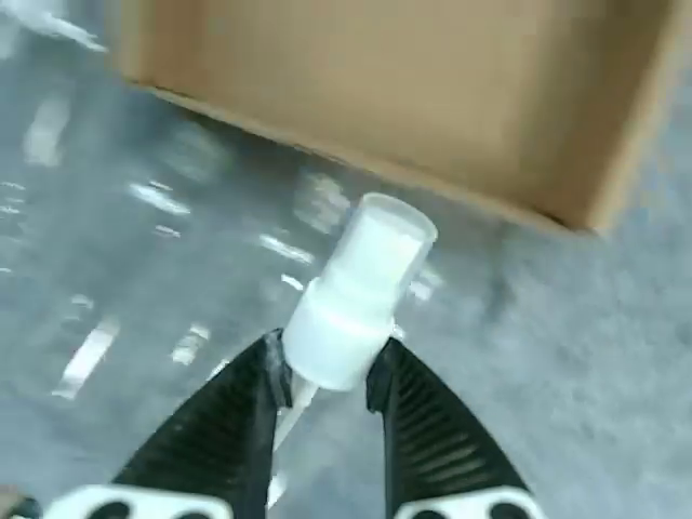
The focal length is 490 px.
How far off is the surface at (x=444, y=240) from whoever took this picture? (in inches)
7.6 inches
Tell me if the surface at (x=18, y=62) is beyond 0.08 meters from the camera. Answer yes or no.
yes
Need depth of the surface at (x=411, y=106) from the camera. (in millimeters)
181 millimeters
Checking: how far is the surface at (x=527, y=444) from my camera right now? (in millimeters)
210 millimeters
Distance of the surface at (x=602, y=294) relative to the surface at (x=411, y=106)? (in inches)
4.1 inches
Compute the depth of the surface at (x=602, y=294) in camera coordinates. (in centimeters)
19.3 centimeters
